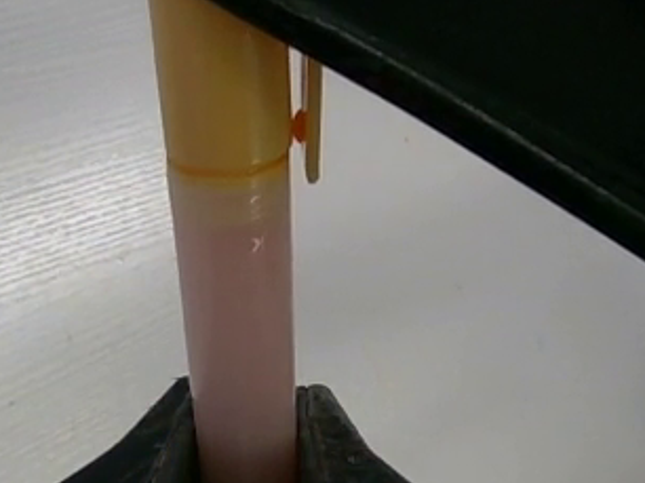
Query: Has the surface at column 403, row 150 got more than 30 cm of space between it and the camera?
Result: yes
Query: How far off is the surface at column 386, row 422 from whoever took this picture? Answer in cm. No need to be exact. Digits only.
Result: 42
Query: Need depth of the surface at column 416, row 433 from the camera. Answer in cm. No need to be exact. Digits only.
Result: 43
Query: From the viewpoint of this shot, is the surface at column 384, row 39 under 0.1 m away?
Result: yes
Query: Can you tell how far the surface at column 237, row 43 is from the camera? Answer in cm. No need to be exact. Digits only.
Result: 9
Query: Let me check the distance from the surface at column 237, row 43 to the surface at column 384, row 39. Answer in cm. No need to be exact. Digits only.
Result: 2
